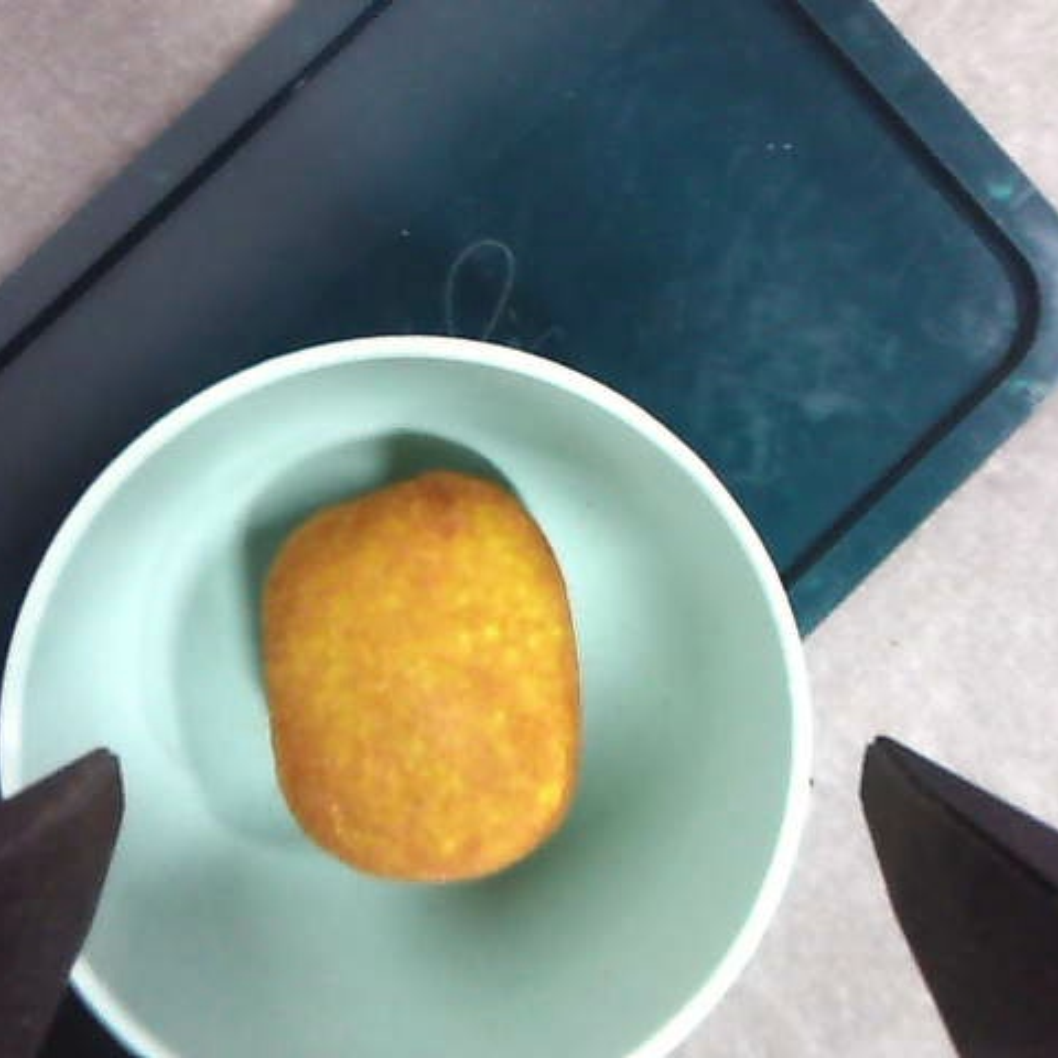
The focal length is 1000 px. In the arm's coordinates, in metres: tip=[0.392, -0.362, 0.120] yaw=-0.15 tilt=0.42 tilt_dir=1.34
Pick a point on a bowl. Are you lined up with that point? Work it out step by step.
Bowl: pixel (239, 942)
Spot straight below the gripper: (495, 727)
Gap right in the image ≈ -0.045 m
Gap up in the image ≈ -0.039 m
Image right, in the arm's axes = (cos(yaw), sin(yaw)) = (cos(-0.15), sin(-0.15)) = (0.989, -0.149)
Image up, in the arm's axes = (-sin(yaw), cos(yaw)) = (0.149, 0.989)
Move = gap right × image right + gap up × image up = -0.045 × (0.989, -0.149) + (-0.039) × (0.149, 0.989) = (-0.050, -0.032) m
New position = tip + move = (0.392, -0.362) + (-0.050, -0.032) = (0.342, -0.394) m
Length of the move = √((-0.050)² + (-0.032)²) = 0.059 m
Lined up (within 0.02 m)? 0.059 ≥ 0.02, so no
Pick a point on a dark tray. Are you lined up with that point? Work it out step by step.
Dark tray: pixel (728, 208)
Spot straight below the gripper: (495, 727)
Gap right in the image ≈ 0.051 m
Gap up in the image ≈ 0.103 m
Image right, in the arm's axes = (cos(yaw), sin(yaw)) = (cos(-0.15), sin(-0.15)) = (0.989, -0.149)
Image up, in the arm's axes = (-sin(yaw), cos(yaw)) = (0.149, 0.989)
Move = gap right × image right + gap up × image up = 0.051 × (0.989, -0.149) + 0.103 × (0.149, 0.989) = (0.066, 0.094) m
New position = tip + move = (0.392, -0.362) + (0.066, 0.094) = (0.458, -0.268) m
Length of the move = √(0.066² + 0.094²) = 0.115 m
Lined up (within 0.02 m)? 0.115 ≥ 0.02, so no
